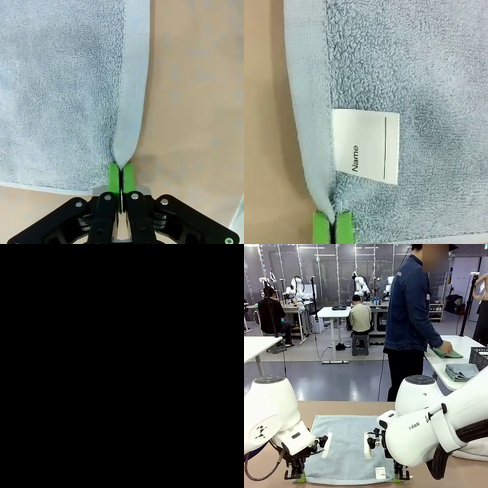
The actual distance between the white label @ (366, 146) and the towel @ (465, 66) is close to 2.5 in.
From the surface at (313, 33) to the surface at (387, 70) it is 1.5 in.
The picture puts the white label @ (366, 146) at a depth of 5.6 in.
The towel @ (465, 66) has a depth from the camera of 5.7 in.
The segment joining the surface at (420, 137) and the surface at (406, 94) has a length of 0.9 in.
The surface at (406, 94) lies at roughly 5.7 in from the camera.
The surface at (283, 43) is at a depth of 5.2 in.
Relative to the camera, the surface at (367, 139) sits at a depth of 5.6 in.
